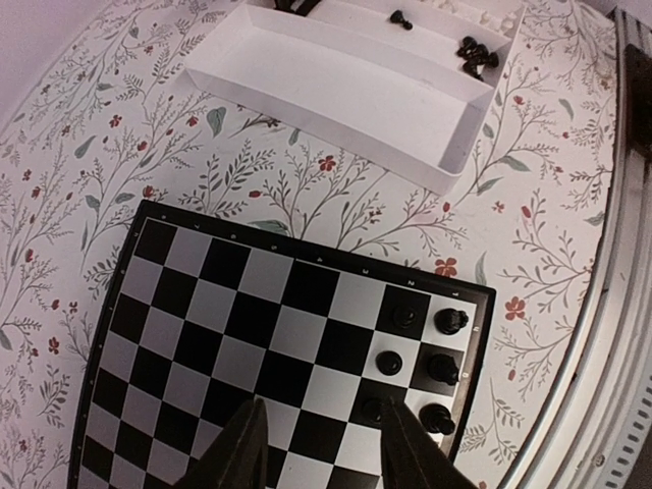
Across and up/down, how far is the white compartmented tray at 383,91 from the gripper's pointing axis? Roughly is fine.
right by 5 centimeters, up by 8 centimeters

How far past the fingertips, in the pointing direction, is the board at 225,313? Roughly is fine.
12 centimeters

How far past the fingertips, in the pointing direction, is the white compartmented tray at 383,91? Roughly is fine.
26 centimeters

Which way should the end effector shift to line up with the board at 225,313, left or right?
left

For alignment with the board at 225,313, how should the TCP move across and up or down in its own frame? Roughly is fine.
left by 7 centimeters, down by 6 centimeters

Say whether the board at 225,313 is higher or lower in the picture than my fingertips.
higher

